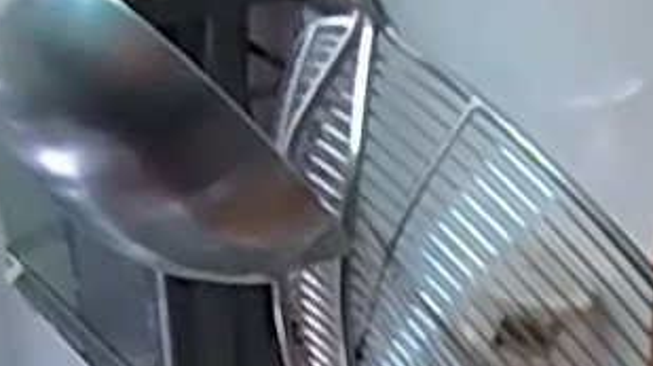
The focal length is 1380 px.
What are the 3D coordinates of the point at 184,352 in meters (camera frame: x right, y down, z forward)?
(-0.051, 0.061, 0.493)

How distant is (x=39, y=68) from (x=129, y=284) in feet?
0.769

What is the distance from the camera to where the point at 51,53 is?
0.838ft

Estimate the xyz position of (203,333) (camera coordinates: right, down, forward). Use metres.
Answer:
(-0.043, 0.053, 0.489)

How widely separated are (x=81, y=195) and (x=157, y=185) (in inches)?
1.35

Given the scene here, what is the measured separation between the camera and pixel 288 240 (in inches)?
10.17

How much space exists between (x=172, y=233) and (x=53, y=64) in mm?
40

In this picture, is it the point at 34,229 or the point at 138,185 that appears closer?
the point at 138,185

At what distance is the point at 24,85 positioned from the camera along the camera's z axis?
0.881 feet

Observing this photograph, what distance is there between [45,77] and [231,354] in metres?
0.243

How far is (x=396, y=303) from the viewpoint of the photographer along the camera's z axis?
28.2 cm

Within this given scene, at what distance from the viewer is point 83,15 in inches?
9.66

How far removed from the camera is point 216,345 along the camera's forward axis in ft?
1.611

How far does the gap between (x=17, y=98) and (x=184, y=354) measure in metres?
0.235

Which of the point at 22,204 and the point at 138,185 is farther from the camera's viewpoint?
the point at 22,204

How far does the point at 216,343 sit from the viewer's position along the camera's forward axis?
19.34 inches

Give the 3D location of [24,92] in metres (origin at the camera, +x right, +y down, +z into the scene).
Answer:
(-0.058, -0.017, 0.271)

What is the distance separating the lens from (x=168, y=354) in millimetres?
490

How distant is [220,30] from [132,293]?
99 millimetres

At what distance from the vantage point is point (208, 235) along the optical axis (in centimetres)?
26.3
